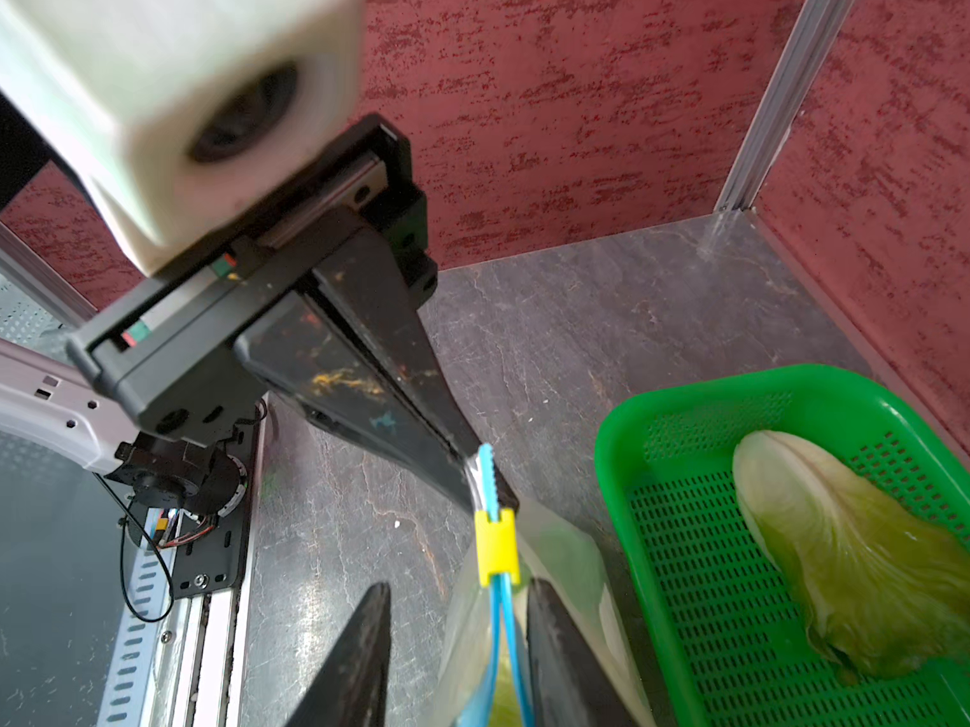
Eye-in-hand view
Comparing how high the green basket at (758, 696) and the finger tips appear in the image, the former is lower.
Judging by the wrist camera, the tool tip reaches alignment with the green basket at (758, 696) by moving down.
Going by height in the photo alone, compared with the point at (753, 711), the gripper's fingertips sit higher.
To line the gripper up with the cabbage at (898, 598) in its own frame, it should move 29.9 centimeters right and 17.0 centimeters down.
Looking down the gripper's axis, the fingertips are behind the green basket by 13.4 centimeters.
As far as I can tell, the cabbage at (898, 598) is 28.7 centimeters from the camera.
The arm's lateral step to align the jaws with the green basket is 24.2 centimeters right.
